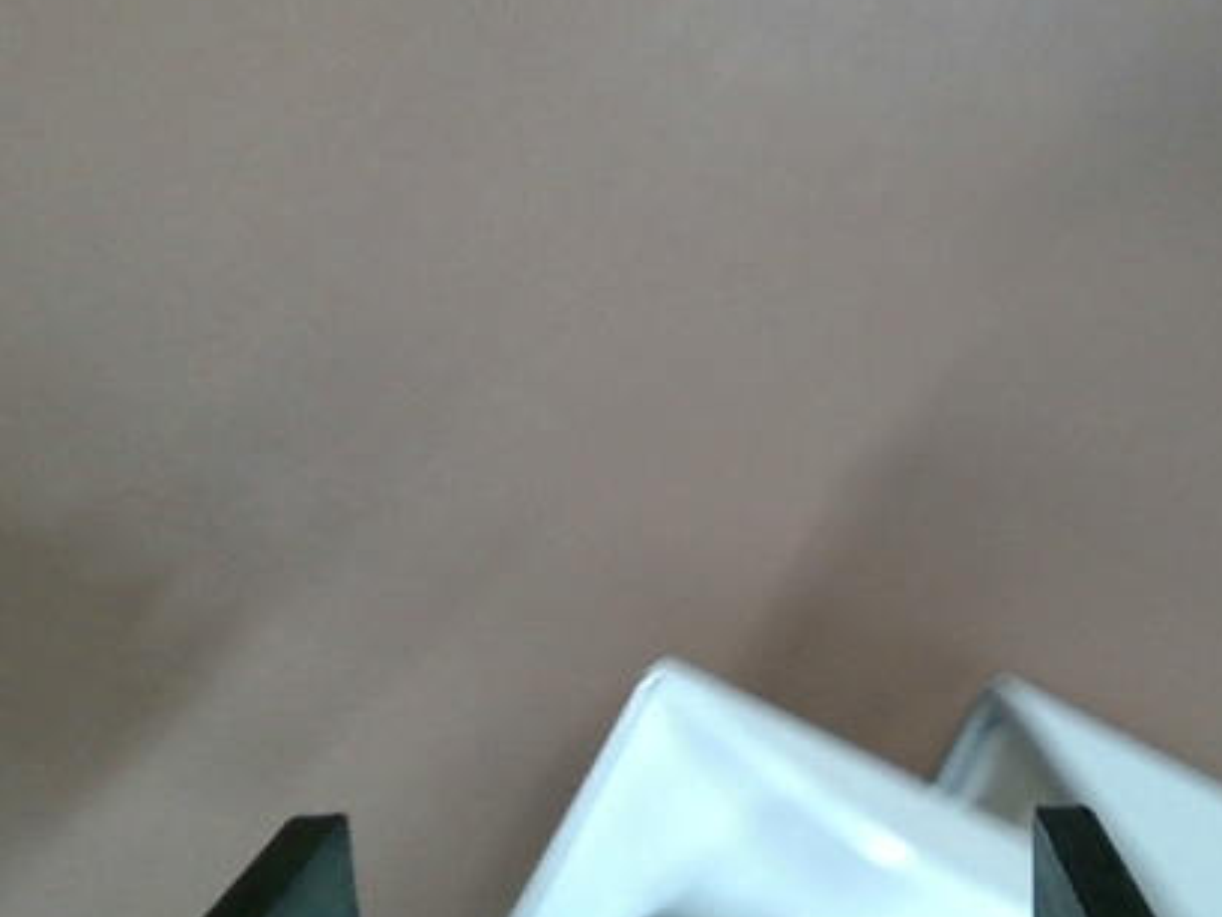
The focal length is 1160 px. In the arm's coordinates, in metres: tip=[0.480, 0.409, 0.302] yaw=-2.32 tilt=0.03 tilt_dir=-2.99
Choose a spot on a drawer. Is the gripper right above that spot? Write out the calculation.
Drawer: at (823, 870)
Spot straight below the gripper: (719, 462)
Error right in the image ≈ 0.030 m
Error up in the image ≈ -0.091 m
Image right, in the arm's axes = (cos(yaw), sin(yaw)) = (cos(-2.32), sin(-2.32)) = (-0.681, -0.732)
Image up, in the arm's axes = (-sin(yaw), cos(yaw)) = (0.732, -0.681)
Move = error right × image right + error up × image up = 0.030 × (-0.681, -0.732) + (-0.091) × (0.732, -0.681) = (-0.087, 0.040) m
Target = tip + move = (0.480, 0.409) + (-0.087, 0.040) = (0.393, 0.449) m
Distance to move = √((-0.087)² + 0.040²) = 0.096 m
Lined up (within 0.02 m)? 0.096 ≥ 0.02, so no
